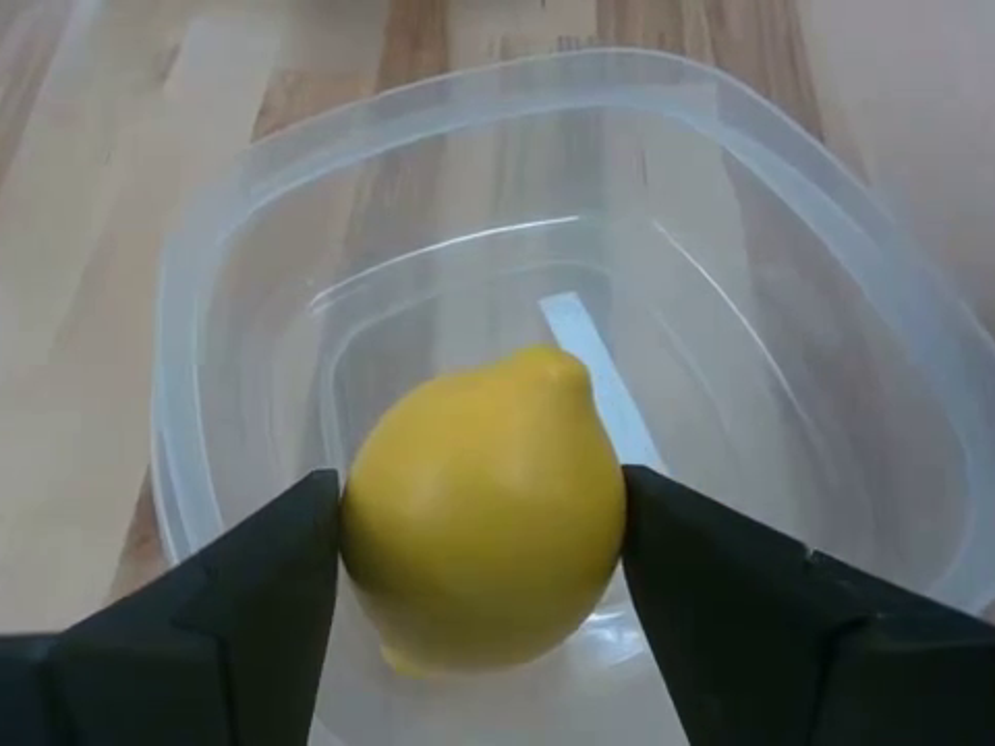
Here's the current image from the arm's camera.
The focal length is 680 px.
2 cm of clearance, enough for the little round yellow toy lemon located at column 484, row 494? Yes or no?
No.

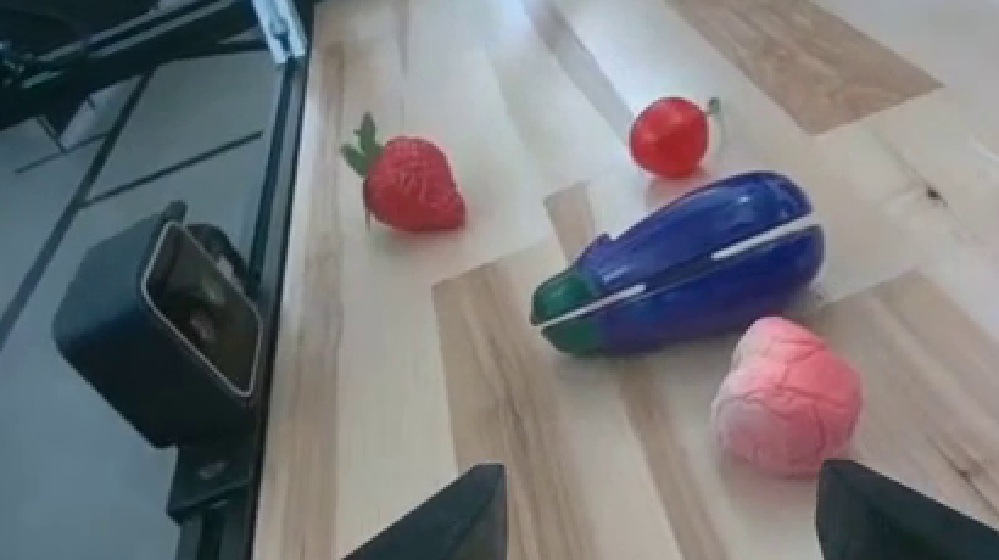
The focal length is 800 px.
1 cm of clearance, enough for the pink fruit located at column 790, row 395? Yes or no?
No.

